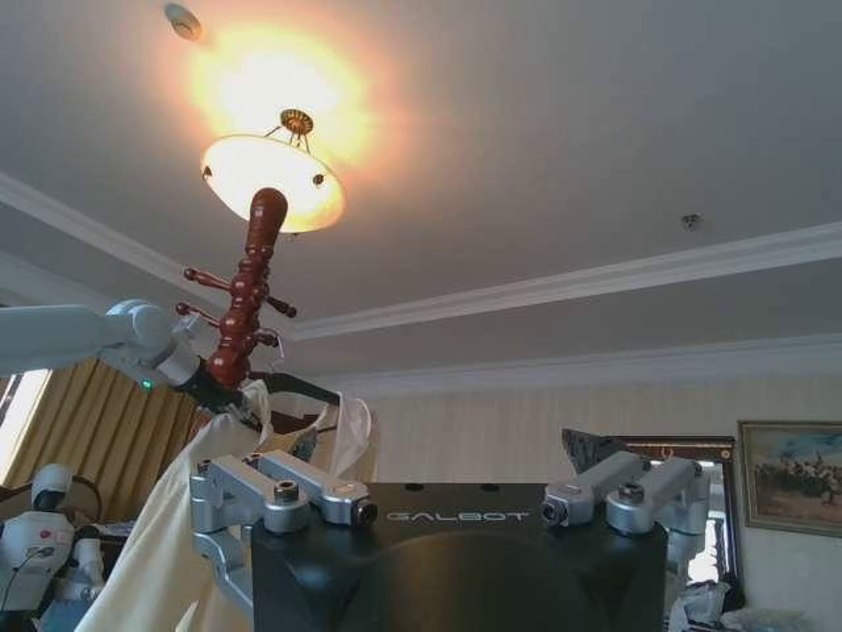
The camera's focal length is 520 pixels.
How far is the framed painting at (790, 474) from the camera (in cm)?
289.4
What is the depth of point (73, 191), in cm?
303.4
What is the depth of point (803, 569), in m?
2.71
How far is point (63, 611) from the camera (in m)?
2.31
